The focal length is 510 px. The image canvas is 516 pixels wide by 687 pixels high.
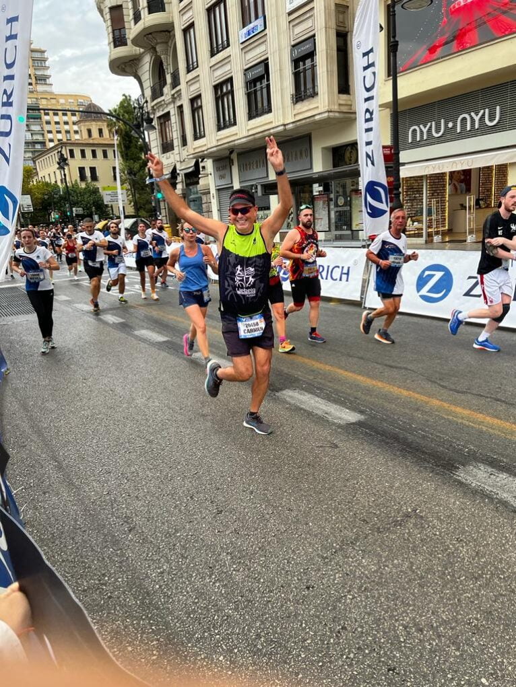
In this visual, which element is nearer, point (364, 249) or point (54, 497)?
point (54, 497)

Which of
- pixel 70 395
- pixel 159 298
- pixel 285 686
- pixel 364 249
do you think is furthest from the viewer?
pixel 159 298

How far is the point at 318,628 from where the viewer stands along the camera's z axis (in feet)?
7.63

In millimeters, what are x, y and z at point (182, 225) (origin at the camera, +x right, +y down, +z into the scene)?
(-1074, -1685, 7301)

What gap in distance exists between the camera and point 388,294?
7336 mm

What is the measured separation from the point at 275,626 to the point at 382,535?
3.00 ft

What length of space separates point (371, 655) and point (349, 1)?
25611mm

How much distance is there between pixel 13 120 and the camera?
3652mm

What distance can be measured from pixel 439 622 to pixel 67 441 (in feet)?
11.5

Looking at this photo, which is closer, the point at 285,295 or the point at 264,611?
the point at 264,611

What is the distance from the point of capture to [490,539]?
2.88 metres

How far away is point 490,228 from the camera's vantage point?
6.33 metres

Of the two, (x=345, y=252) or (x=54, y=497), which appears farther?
(x=345, y=252)

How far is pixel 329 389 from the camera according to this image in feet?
18.4

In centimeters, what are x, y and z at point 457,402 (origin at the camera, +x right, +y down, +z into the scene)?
(196, 57, 501)

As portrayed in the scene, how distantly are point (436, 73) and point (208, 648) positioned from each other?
1992 centimetres

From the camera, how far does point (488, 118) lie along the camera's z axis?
1716 cm

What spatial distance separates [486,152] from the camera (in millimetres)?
17281

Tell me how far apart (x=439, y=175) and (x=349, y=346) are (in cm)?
1602

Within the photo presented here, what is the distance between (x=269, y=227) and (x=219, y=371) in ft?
4.79

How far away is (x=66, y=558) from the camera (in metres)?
2.93

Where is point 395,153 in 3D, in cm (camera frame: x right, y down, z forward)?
(399, -555, 1486)

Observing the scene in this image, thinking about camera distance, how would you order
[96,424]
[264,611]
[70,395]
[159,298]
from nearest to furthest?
1. [264,611]
2. [96,424]
3. [70,395]
4. [159,298]
